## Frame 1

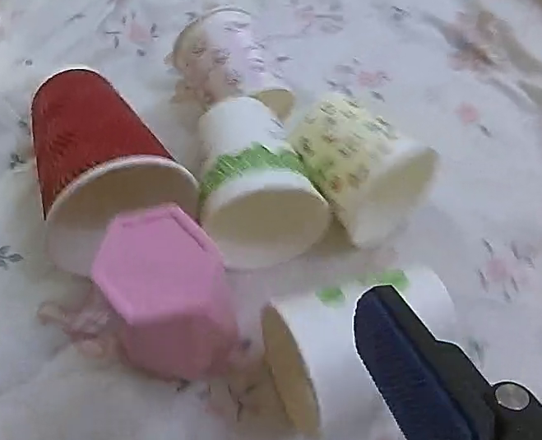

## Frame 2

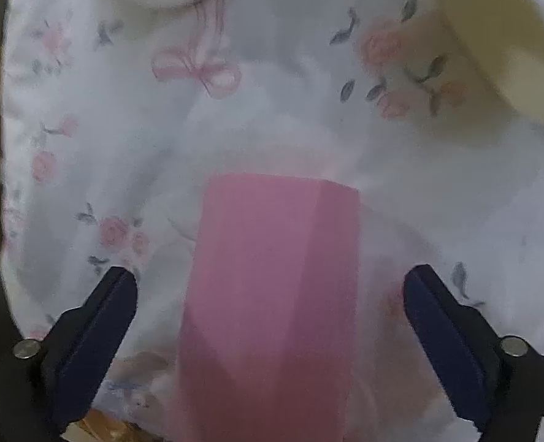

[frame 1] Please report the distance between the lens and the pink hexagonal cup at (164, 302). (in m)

0.191 metres

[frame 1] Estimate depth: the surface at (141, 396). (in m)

0.257 metres

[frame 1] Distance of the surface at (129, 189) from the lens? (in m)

0.251 metres

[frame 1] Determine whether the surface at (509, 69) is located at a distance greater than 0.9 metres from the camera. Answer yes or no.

no

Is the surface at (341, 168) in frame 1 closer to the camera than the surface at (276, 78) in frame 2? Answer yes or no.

no

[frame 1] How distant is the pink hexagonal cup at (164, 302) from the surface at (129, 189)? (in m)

0.083 metres

